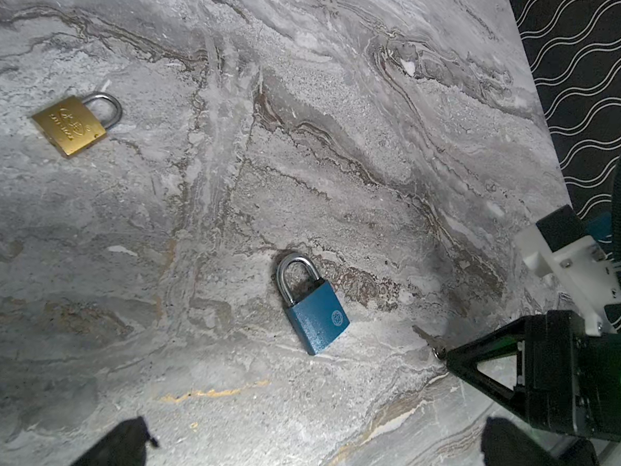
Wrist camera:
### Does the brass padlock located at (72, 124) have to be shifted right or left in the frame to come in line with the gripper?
Right

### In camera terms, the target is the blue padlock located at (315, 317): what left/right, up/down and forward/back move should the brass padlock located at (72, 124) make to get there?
13.0 cm to the right; 10.6 cm down; 4.8 cm forward

